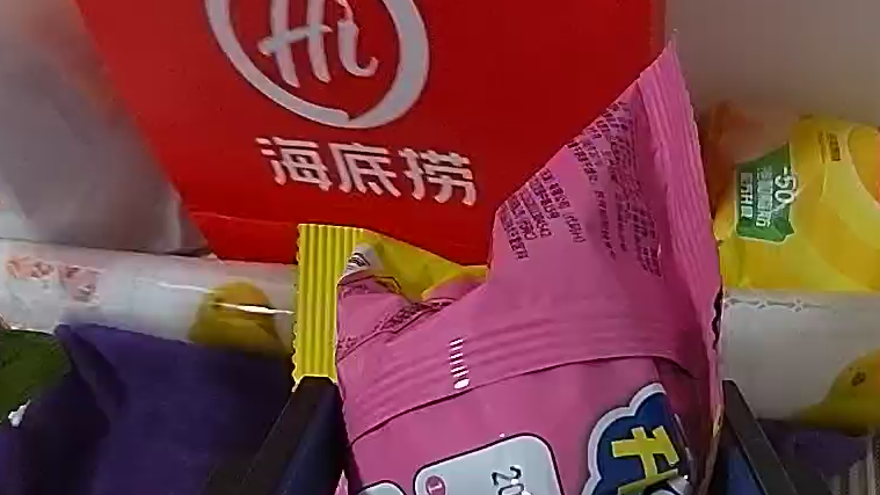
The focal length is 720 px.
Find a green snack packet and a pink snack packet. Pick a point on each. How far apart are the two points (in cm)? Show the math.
Green snack packet: pixel (17, 381), depth ≈ 16.4 cm
Pink snack packet: pixel (526, 413), depth ≈ 8.6 cm
Gap in the image plane ≈ 14.7 cm
Depth gap = 16.4 - 8.6 = 7.8 cm
Straight-line distance = sqrt(gap in the image plane^2 + depth gap^2) = sqrt(14.7^2 + 7.8^2) = 16.6 cm
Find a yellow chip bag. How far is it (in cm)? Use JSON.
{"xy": [823, 203], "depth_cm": 28.8}
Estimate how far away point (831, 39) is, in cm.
32.2
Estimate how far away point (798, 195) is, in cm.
29.1
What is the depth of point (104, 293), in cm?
28.7
